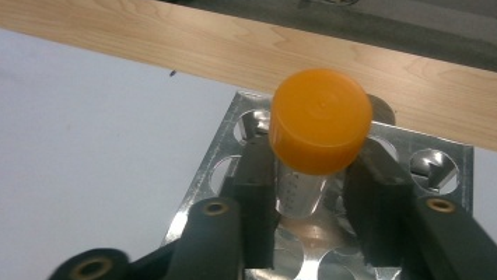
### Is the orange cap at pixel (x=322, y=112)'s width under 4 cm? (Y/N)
Y

